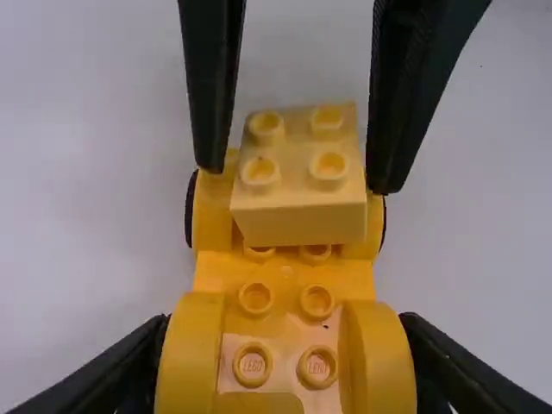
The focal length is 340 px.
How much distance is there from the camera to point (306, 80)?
0.178 meters

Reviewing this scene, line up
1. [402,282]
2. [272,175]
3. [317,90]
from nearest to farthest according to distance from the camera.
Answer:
[272,175]
[402,282]
[317,90]

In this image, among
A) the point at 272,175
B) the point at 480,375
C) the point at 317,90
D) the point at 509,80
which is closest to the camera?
the point at 480,375

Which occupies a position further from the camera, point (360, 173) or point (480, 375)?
point (360, 173)

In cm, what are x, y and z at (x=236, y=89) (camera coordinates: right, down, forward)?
(-2.3, -6.0, 16.8)

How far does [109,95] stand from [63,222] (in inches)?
2.71

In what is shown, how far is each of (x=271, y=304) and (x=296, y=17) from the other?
0.640 ft

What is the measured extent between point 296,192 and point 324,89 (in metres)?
0.114

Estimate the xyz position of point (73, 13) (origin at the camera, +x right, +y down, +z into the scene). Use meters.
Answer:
(-0.118, -0.111, 0.188)

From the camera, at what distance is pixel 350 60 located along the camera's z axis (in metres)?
0.194

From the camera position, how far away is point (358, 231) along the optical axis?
0.086 m

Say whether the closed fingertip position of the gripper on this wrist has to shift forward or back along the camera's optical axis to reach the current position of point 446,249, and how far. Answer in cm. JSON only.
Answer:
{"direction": "forward", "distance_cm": 3.5}

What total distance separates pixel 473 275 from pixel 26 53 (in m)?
0.227

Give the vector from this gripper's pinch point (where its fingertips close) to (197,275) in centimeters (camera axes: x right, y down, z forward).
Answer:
(-2.5, -1.6, 0.0)

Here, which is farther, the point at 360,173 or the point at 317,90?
the point at 317,90

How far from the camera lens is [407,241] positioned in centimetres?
13.0

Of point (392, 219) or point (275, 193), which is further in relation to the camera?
point (392, 219)

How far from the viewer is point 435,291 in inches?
4.71

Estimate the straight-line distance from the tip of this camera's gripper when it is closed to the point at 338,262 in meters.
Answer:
0.025

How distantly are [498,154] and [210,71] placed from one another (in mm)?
152

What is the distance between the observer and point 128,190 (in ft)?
0.420

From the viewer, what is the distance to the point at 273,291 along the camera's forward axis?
8.9 cm

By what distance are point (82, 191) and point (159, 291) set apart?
0.052 m

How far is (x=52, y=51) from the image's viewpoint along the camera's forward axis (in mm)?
168

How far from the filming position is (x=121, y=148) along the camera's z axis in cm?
13.9

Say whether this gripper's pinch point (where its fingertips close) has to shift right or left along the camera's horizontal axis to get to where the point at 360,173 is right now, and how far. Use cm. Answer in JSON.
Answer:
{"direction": "right", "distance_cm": 1.8}

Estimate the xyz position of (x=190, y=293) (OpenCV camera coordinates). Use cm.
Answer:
(-2.4, 2.1, 8.6)
